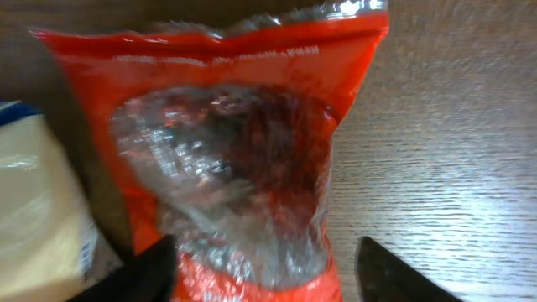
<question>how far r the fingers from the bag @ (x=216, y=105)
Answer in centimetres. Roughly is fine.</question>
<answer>~5 cm</answer>
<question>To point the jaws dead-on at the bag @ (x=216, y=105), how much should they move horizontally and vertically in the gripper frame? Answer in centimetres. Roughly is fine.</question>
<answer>2 cm to the left, then 5 cm up</answer>
